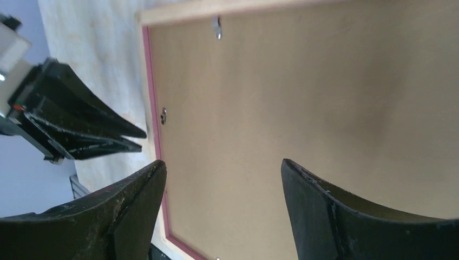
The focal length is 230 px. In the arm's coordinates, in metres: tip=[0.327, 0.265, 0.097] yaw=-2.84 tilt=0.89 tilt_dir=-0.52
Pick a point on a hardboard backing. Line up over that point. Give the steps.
Hardboard backing: at (321, 88)
Going straight down, the gripper lands at: (282, 136)
Error right in the picture: about 0.030 m
Error up in the picture: about 0.044 m
Picture right, in the arm's axes = (cos(yaw), sin(yaw)) = (cos(-2.84), sin(-2.84)) = (-0.955, -0.297)
Picture up, in the arm's axes = (-sin(yaw), cos(yaw)) = (0.297, -0.955)
Move = error right * picture right + error up * picture up = 0.030 * (-0.955, -0.297) + 0.044 * (0.297, -0.955) = (-0.016, -0.051) m
Target = tip + move = (0.327, 0.265) + (-0.016, -0.051) = (0.311, 0.214) m
Distance to move = sqrt((-0.016)^2 + (-0.051)^2) = 0.053 m
Lined up before moving (within 0.02 m)? 0.053 >= 0.02, so no
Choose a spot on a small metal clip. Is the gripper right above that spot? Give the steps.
Small metal clip: at (215, 21)
Going straight down, the gripper lands at: (282, 136)
Error right in the picture: about -0.073 m
Error up in the picture: about 0.101 m
Picture right, in the arm's axes = (cos(yaw), sin(yaw)) = (cos(-2.84), sin(-2.84)) = (-0.955, -0.297)
Picture up, in the arm's axes = (-sin(yaw), cos(yaw)) = (0.297, -0.955)
Move = error right * picture right + error up * picture up = -0.073 * (-0.955, -0.297) + 0.101 * (0.297, -0.955) = (0.100, -0.075) m
Target = tip + move = (0.327, 0.265) + (0.100, -0.075) = (0.427, 0.190) m
Distance to move = sqrt(0.100^2 + (-0.075)^2) = 0.125 m
Lined up (within 0.02 m)? 0.125 >= 0.02, so no
